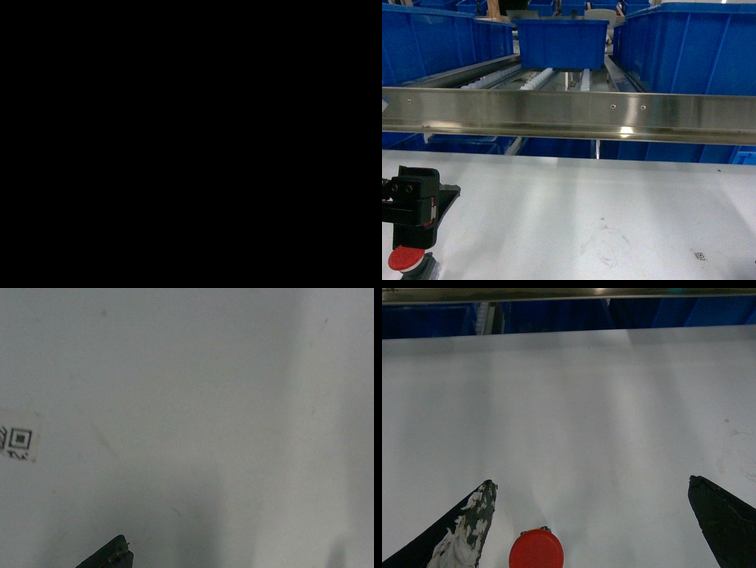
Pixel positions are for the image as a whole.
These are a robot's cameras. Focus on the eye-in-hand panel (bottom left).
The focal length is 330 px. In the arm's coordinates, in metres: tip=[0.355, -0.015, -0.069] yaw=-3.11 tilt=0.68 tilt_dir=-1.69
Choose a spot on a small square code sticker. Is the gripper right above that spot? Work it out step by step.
Small square code sticker: pixel (18, 439)
Going straight down, the gripper lands at: (251, 540)
Error right in the image: about -0.090 m
Error up in the image: about 0.037 m
Image right, in the arm's axes = (cos(yaw), sin(yaw)) = (cos(-3.11), sin(-3.11)) = (-1.000, -0.032)
Image up, in the arm's axes = (-sin(yaw), cos(yaw)) = (0.032, -1.000)
Move = error right * image right + error up * image up = -0.090 * (-1.000, -0.032) + 0.037 * (0.032, -1.000) = (0.091, -0.034) m
Target = tip + move = (0.355, -0.015) + (0.091, -0.034) = (0.446, -0.049) m
Length of the move = sqrt(0.091^2 + (-0.034)^2) = 0.097 m
Lined up (within 0.02 m)? 0.097 >= 0.02, so no
